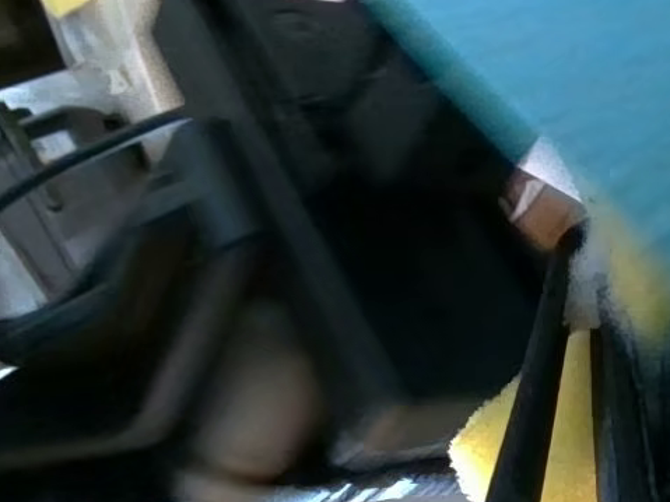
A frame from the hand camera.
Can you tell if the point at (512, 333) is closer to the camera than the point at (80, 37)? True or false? true
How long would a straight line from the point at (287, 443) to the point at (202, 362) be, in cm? 2.4
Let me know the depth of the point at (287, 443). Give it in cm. 18.4
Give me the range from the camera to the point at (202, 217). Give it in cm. 16.5
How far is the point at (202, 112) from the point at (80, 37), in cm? 111.0
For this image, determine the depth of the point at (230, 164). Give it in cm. 16.4
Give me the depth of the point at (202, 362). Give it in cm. 17.6
